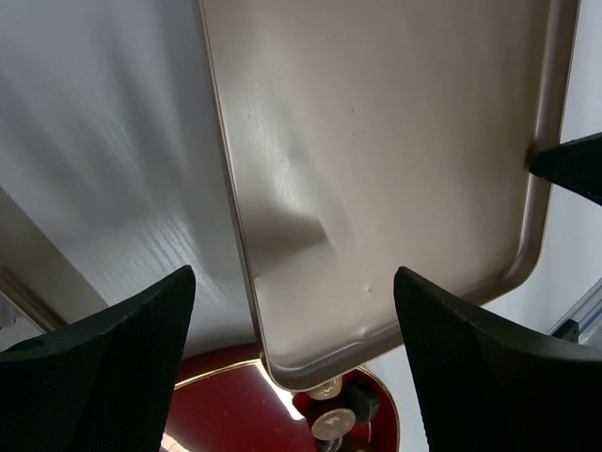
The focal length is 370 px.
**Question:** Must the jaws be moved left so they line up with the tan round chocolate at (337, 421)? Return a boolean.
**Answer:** false

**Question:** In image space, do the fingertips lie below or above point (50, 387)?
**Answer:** above

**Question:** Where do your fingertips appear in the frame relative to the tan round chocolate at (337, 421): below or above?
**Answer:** above

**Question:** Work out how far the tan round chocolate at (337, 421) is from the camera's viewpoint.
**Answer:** 264 millimetres

